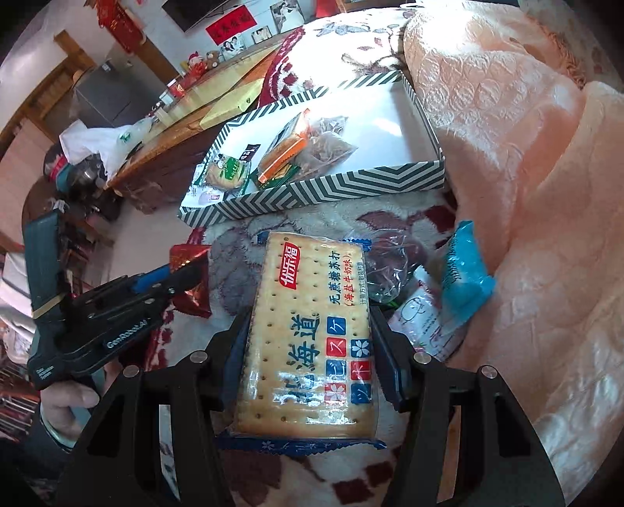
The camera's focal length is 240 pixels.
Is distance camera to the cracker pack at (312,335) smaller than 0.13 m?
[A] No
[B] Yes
[B] Yes
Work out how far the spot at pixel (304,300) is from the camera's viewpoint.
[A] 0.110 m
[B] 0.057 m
[A] 0.110 m
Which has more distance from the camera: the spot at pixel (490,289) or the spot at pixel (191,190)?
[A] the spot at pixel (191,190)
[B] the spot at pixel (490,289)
[A] the spot at pixel (191,190)
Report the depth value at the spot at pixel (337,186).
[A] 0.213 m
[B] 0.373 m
[A] 0.213 m
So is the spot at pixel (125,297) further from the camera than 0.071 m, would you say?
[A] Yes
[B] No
[A] Yes
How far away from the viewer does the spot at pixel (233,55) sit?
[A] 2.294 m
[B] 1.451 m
[B] 1.451 m
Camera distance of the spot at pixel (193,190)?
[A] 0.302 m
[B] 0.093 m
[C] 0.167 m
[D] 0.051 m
[A] 0.302 m
